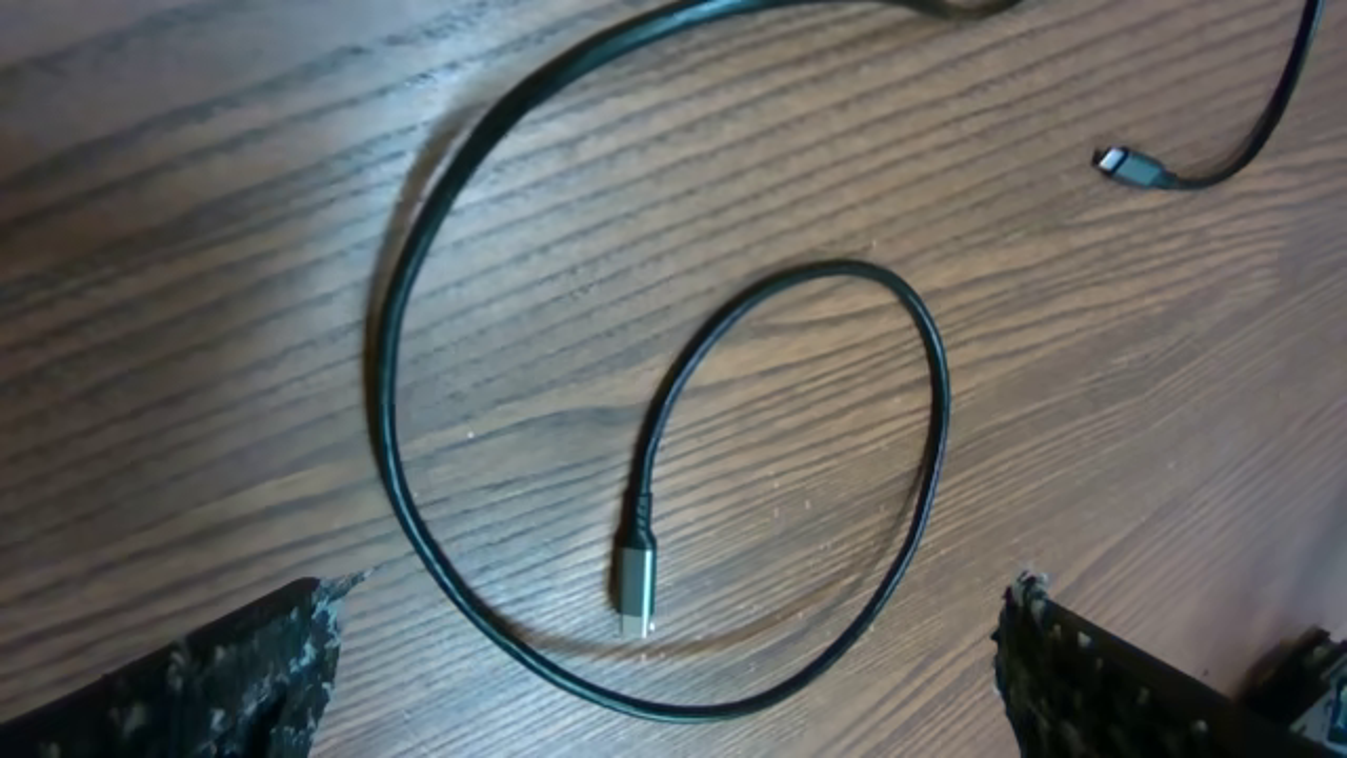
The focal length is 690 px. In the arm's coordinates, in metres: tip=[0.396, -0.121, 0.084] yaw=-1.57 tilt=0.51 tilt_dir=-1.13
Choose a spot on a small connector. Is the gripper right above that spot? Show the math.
Small connector: pixel (1129, 167)
Where the gripper would land: (509, 430)
Offset right in the picture ≈ 0.238 m
Offset up in the picture ≈ 0.074 m
Picture right, in the arm's axes = (cos(yaw), sin(yaw)) = (cos(-1.57), sin(-1.57)) = (0.001, -1.000)
Picture up, in the arm's axes = (-sin(yaw), cos(yaw)) = (1.000, 0.001)
Move = offset right × picture right + offset up × picture up = 0.238 × (0.001, -1.000) + 0.074 × (1.000, 0.001) = (0.074, -0.238) m
Goal = tip + move = (0.396, -0.121) + (0.074, -0.238) = (0.470, -0.359) m
Length of the move = √(0.074² + (-0.238)²) = 0.249 m
Lined up (within 0.02 m)? 0.249 ≥ 0.02, so no
